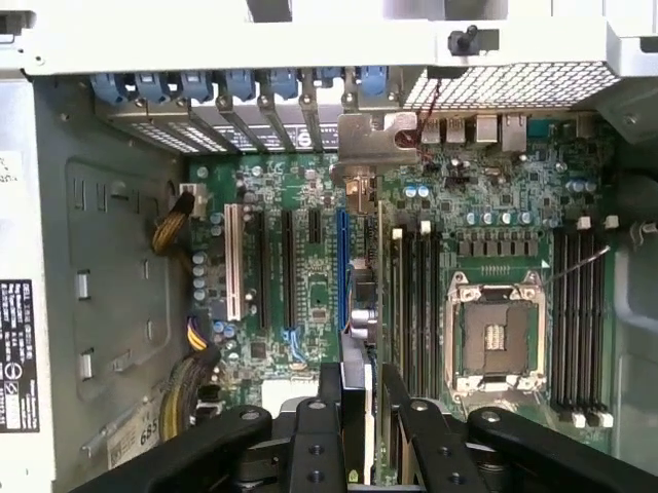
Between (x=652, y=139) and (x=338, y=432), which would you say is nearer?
(x=338, y=432)

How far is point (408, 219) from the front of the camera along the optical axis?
301 mm

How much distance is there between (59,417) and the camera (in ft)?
0.563

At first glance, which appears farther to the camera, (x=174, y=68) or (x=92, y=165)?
(x=92, y=165)

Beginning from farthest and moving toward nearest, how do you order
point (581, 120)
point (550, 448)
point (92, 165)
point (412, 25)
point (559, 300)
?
1. point (559, 300)
2. point (581, 120)
3. point (92, 165)
4. point (412, 25)
5. point (550, 448)

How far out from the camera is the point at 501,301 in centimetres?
30.4

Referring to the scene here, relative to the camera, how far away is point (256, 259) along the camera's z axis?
30.7 cm

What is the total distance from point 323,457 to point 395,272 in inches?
9.08

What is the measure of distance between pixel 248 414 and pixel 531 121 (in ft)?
0.923

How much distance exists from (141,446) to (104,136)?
7.12 inches

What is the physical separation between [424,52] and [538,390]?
0.268 metres

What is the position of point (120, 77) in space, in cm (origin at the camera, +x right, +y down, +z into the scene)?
(-9.5, -8.0, 18.3)

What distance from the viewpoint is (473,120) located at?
0.276 metres

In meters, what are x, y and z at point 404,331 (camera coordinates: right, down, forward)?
(0.058, 0.061, 0.306)

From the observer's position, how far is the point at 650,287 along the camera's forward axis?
275 millimetres

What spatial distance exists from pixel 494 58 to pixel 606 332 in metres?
0.254

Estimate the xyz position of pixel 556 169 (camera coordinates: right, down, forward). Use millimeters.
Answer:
(171, -61, 300)

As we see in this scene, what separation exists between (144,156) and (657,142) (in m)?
0.311

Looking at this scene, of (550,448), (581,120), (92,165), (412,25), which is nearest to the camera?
(550,448)

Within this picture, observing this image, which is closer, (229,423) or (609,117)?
(229,423)

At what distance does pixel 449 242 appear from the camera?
30.5cm

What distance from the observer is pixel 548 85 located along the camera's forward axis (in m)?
0.211

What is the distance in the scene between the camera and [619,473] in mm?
77
